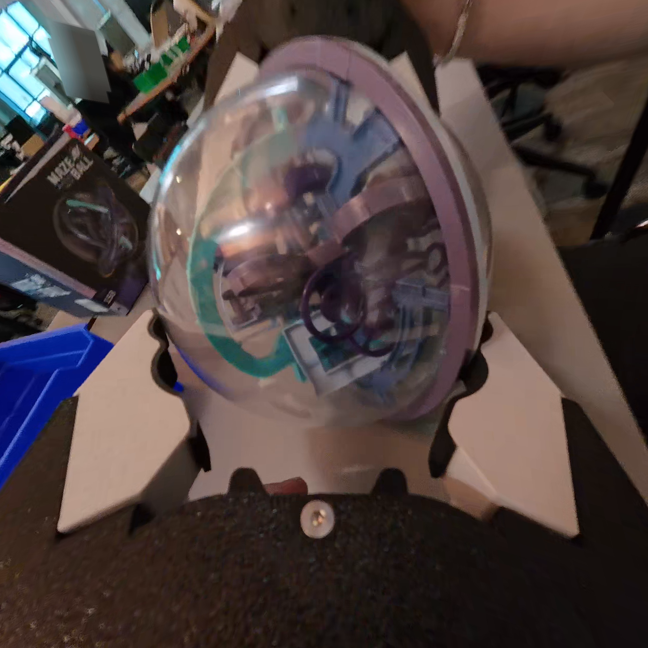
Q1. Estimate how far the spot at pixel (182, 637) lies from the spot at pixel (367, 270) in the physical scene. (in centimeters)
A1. 8.6 centimeters

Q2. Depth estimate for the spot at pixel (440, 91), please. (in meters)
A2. 0.334 meters

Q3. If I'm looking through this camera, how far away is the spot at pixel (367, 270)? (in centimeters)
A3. 9.0 centimeters

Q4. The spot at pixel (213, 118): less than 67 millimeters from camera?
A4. Nope

